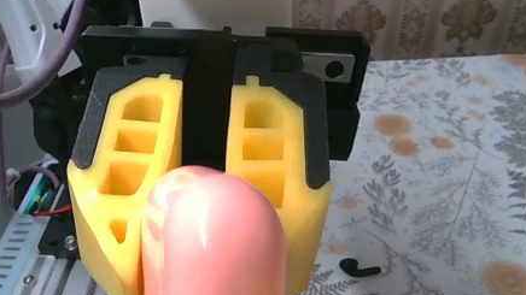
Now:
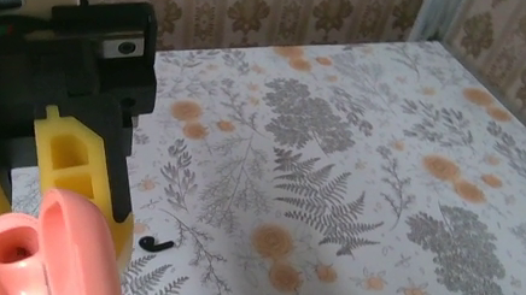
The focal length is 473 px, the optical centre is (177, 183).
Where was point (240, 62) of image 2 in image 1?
[458, 72]
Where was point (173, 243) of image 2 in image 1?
[379, 270]
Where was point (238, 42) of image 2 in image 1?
[451, 52]
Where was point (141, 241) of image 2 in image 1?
[342, 262]
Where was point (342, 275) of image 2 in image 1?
out of view
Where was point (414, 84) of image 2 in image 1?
out of view
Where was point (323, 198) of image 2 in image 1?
out of view
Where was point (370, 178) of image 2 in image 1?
out of view
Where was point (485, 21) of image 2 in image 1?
out of view
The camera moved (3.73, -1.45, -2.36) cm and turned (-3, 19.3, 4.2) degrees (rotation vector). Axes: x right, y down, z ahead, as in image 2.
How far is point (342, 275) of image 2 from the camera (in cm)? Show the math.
In image 1: out of view, so can't triangulate
Depth by eye ≈ 43.1 cm
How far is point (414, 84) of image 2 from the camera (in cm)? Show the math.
In image 1: out of view, so can't triangulate
Depth by eye ≈ 65.7 cm
